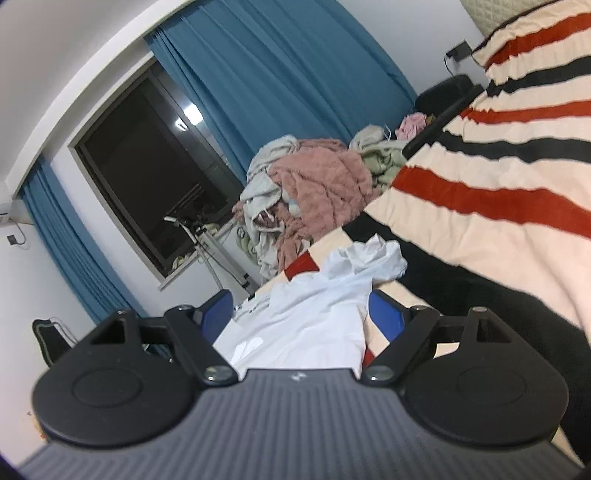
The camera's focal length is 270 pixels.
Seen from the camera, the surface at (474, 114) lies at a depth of 75 centimeters.
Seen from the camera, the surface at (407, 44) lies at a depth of 145 centimeters.
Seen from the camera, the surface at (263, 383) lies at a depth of 5 centimeters.
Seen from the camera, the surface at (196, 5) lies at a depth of 148 centimeters.
